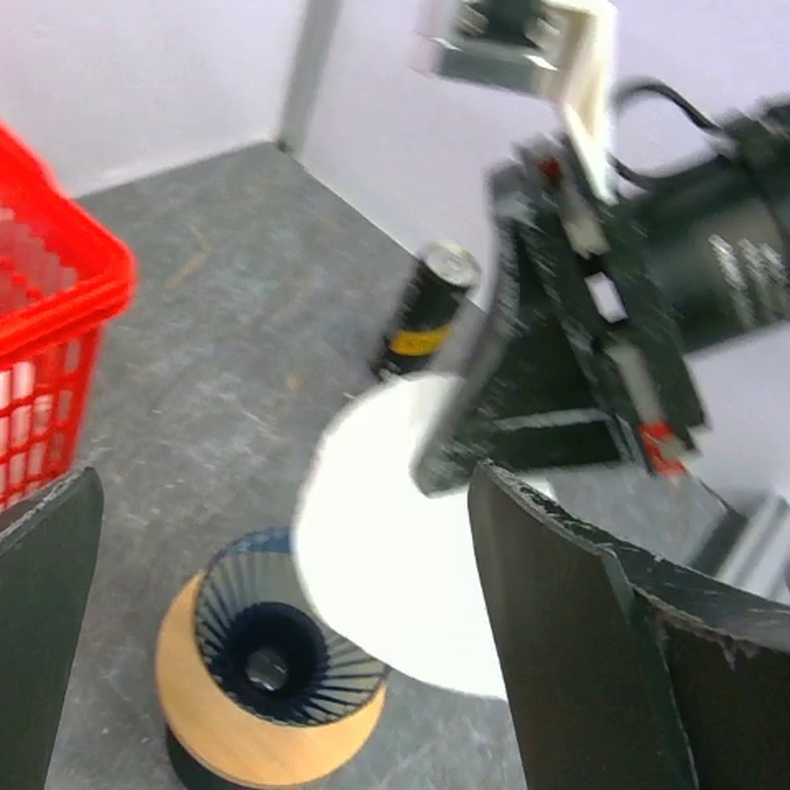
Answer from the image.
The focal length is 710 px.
the black drink can near (445, 278) major axis length	14.1 centimetres
Euclidean distance the black drink can near (445, 278) to the filter near (285, 665)	35.5 centimetres
the black drink can near (445, 278)_width	5.1 centimetres
